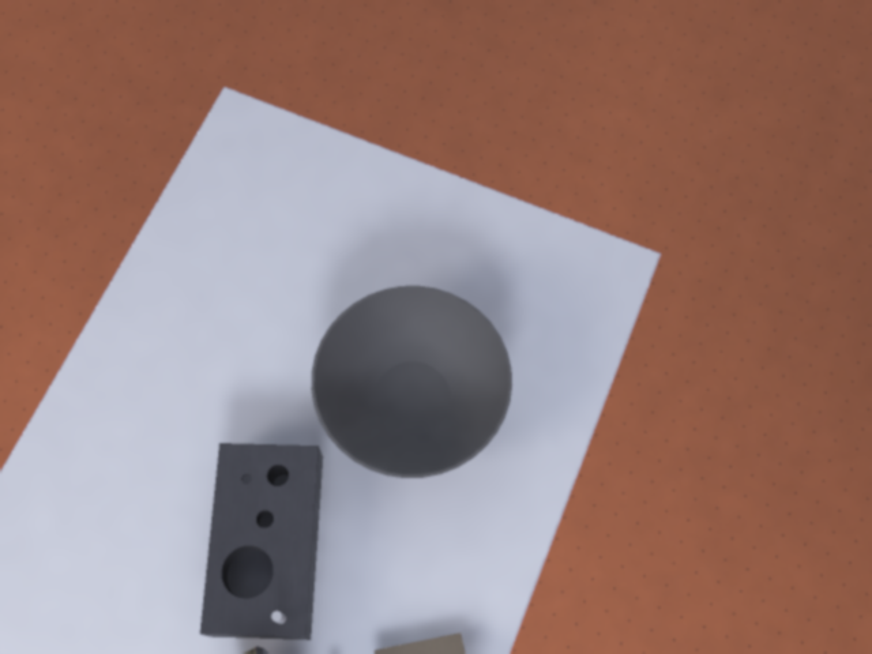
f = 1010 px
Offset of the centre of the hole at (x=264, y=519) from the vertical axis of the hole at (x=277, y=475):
40 mm
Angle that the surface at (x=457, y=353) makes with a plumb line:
47 deg
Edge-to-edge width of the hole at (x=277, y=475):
20 mm
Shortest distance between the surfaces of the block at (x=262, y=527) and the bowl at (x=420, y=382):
16 mm
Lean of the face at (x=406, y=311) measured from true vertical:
29 deg
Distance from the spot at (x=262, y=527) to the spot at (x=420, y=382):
206 mm
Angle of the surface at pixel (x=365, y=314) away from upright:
21 deg
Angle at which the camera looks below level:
70 deg
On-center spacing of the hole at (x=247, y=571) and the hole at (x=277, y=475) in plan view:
87 mm
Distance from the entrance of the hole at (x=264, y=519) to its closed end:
21 mm
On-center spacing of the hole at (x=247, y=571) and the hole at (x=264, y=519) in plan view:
47 mm
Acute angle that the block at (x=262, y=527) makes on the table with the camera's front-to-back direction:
1 deg
